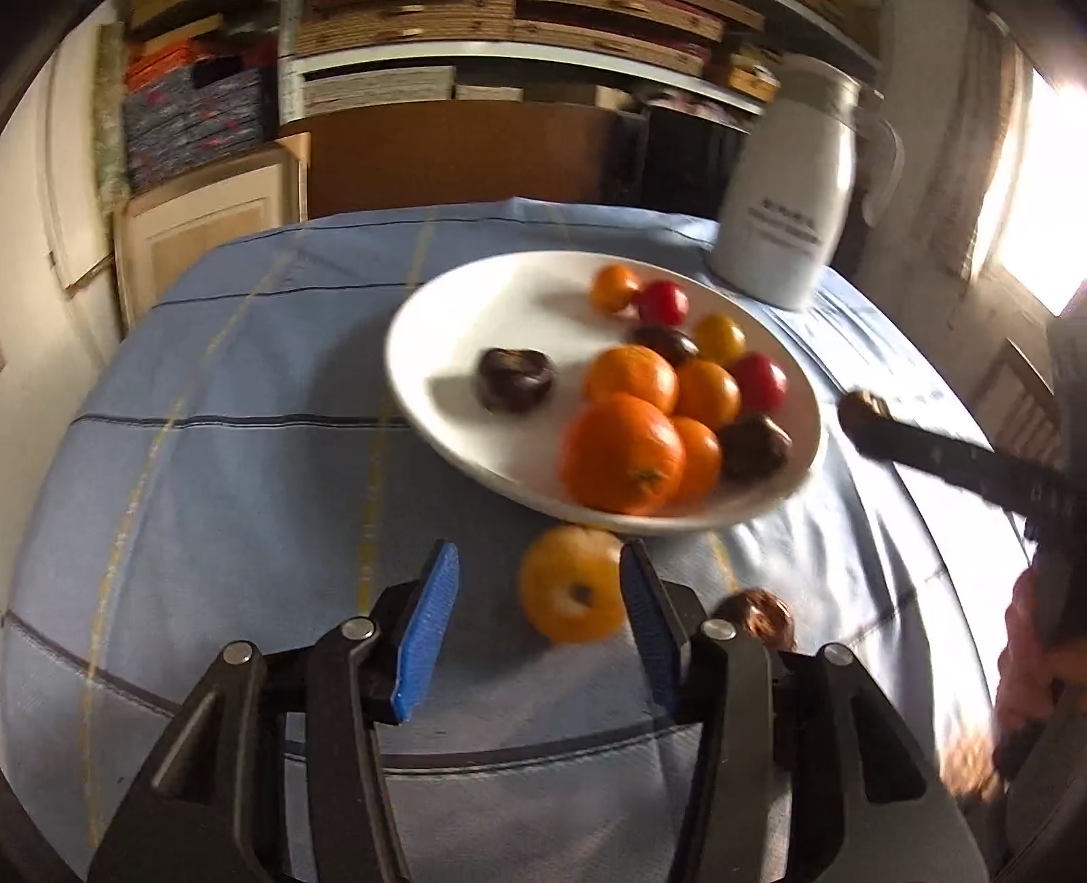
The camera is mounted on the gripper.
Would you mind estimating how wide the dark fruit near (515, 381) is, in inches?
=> Roughly 1.6 in
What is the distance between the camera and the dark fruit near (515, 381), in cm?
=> Roughly 20.3 cm
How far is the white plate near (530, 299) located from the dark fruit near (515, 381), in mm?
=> Roughly 120 mm
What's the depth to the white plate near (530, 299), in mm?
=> Roughly 296 mm
